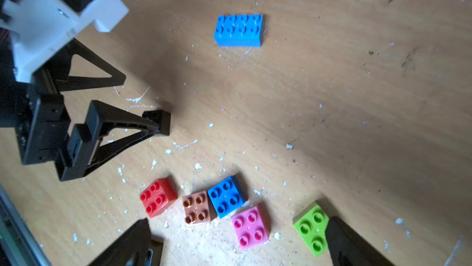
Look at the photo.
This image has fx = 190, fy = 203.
Q1. How far should the jaws open to grab the pink brick @ (252, 233)? I need it in mm.
A1. 31 millimeters.

Q2. Sanity check: how long is the blue brick @ (238, 30) really? I need it in mm.
A2. 63 millimeters.

Q3. camera to the blue brick @ (238, 30) distance pls
I need it in mm.
A3. 241 millimeters.

Q4. Tell me the distance from the viewpoint to the pink brick @ (252, 233). I need it in mm.
A4. 189 millimeters.

